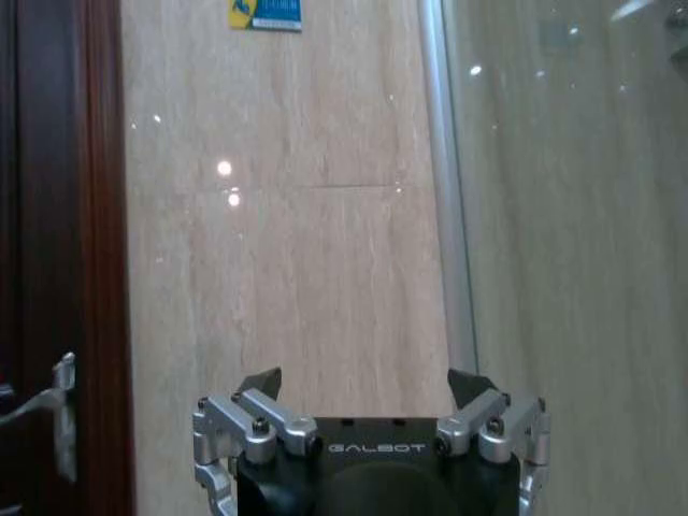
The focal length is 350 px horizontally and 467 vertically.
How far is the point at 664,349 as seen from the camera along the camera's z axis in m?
0.69

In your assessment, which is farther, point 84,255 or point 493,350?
point 493,350

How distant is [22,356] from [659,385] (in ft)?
3.65

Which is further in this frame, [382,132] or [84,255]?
[382,132]

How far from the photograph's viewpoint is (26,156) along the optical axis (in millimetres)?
537

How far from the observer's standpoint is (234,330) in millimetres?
503

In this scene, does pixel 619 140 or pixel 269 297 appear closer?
pixel 269 297

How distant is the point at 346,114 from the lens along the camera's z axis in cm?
56.5

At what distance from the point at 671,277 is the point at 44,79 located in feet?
3.83

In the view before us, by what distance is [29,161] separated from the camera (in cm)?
53.7

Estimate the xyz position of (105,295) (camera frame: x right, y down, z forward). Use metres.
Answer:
(-0.316, 0.031, 0.449)

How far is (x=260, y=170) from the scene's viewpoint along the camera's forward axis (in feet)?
1.73

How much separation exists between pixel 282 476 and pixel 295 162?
1.498 ft

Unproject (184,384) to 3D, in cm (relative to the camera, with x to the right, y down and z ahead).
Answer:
(-23.0, 12.7, 48.5)

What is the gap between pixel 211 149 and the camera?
0.52 meters

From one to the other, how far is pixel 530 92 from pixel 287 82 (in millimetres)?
448

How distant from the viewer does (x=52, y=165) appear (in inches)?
21.44

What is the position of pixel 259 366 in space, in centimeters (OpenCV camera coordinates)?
(-13.0, 11.2, 50.7)

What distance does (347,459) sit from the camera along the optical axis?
130 mm

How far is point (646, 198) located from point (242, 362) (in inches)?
31.79

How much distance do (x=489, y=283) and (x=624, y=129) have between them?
0.40 metres
